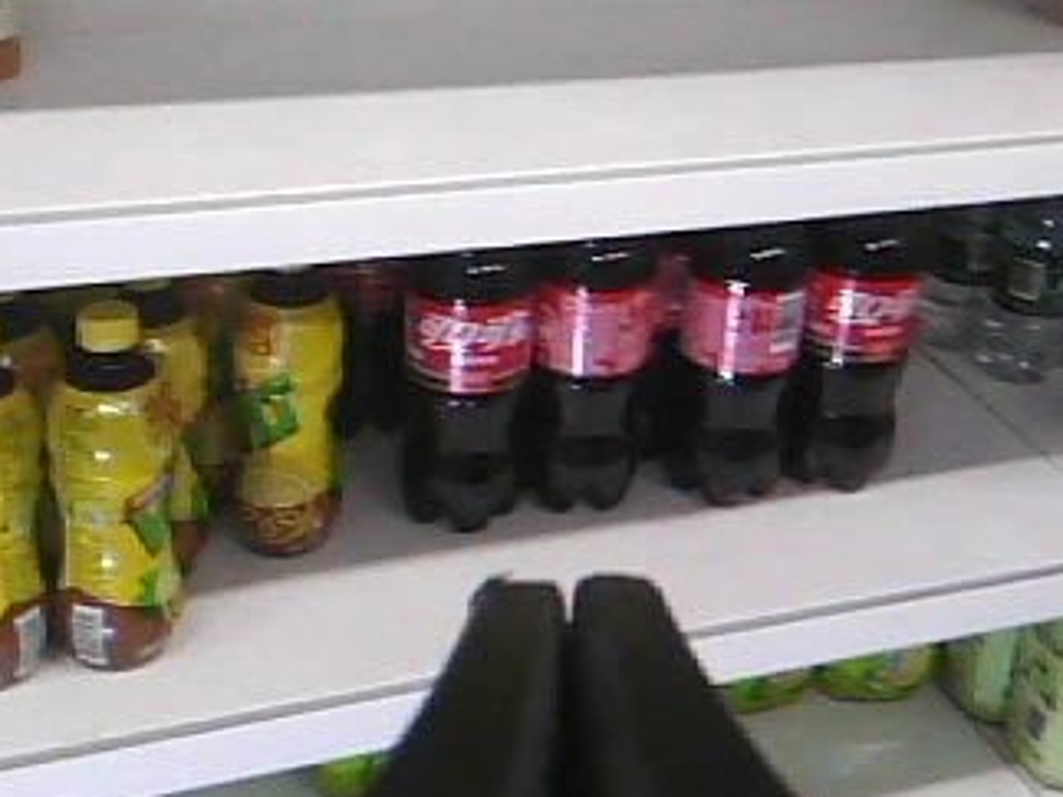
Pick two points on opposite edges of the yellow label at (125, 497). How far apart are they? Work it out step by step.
True size: about 5.4 cm
Edges: (58, 501), (167, 496)
Apparent size = sqrt((167 - 58)^2 + (501 - 496)^2) = 109 px
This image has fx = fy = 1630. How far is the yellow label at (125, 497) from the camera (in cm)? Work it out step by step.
Depth = focal length * true size / apparent size = 1630 * 5.4 / 109 = 80.8 cm
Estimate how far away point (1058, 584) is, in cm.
104.2
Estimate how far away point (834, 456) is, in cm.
108.3
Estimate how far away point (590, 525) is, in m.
1.042
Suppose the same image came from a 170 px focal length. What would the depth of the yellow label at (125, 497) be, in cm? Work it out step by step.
Depth = focal length * true size / apparent size = 170 * 5.4 / 109 = 8.4 cm
